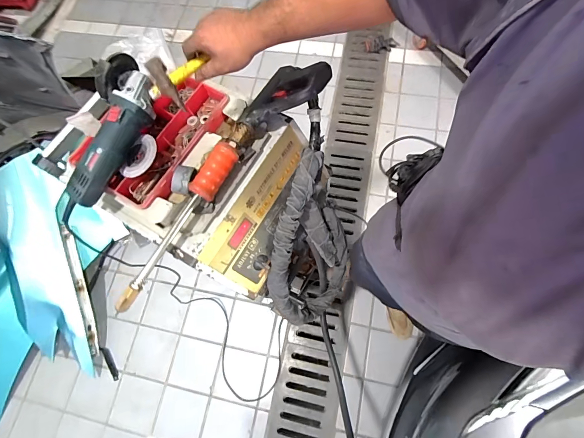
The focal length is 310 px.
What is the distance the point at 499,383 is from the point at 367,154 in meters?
1.216

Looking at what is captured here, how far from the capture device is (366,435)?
123.9cm

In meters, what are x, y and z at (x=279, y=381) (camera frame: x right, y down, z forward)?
(-0.055, 0.696, 1.319)

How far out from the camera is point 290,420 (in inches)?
50.10

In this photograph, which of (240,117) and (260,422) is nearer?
(240,117)

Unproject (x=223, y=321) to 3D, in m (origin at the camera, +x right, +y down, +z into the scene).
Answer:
(-0.311, 0.465, 1.395)

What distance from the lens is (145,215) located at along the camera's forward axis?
592 millimetres

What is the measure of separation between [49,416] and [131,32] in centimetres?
222.6

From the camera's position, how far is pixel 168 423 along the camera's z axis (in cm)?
129.9

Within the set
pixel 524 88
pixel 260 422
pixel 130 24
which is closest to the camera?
pixel 524 88

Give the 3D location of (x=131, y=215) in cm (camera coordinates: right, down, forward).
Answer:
(-32.7, -0.8, 62.7)

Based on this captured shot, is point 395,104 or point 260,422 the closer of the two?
point 260,422

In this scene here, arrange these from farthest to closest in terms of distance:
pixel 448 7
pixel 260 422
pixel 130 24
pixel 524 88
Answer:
pixel 130 24 → pixel 260 422 → pixel 448 7 → pixel 524 88

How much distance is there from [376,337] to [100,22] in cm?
254.1

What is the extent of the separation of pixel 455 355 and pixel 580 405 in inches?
10.34

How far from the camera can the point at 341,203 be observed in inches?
60.21

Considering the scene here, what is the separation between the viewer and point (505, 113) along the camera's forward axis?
218 millimetres

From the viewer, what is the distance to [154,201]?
59.8cm

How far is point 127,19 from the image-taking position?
208.1 centimetres

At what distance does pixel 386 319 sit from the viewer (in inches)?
53.05

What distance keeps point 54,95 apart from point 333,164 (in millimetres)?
1521

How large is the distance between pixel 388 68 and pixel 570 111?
1827 mm
